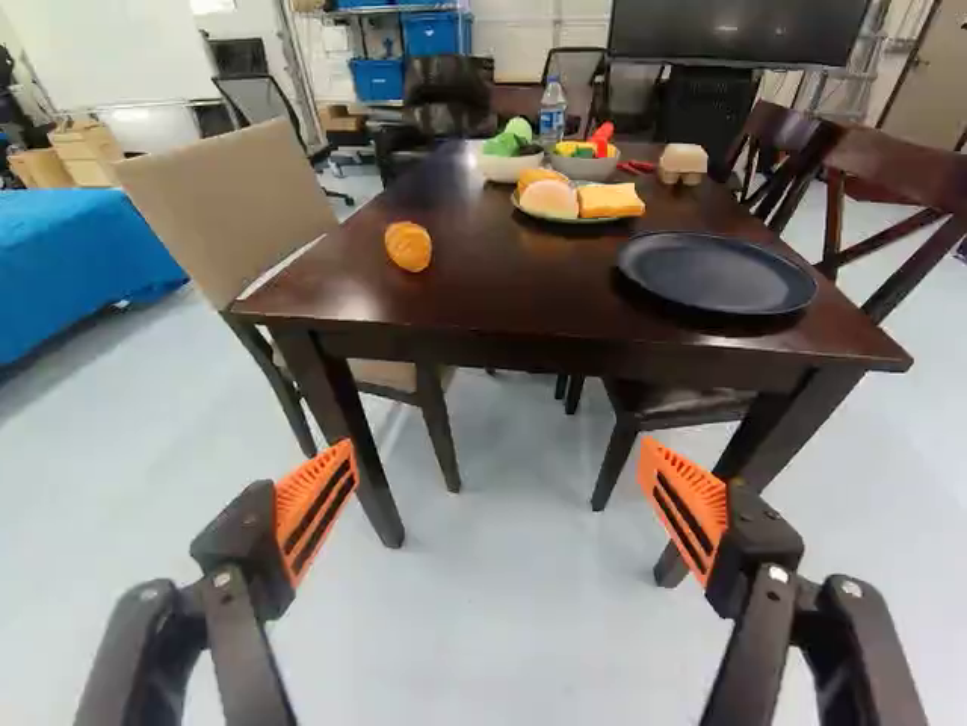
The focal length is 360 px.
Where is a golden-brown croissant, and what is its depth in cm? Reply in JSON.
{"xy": [408, 247], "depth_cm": 51.4}
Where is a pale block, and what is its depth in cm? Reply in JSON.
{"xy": [683, 164], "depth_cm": 83.3}
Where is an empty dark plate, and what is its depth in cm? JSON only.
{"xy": [716, 274], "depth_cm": 50.6}
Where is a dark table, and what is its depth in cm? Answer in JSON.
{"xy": [500, 301], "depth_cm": 45.8}
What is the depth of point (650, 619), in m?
0.798
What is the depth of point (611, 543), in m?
0.919
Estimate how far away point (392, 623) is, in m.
0.795
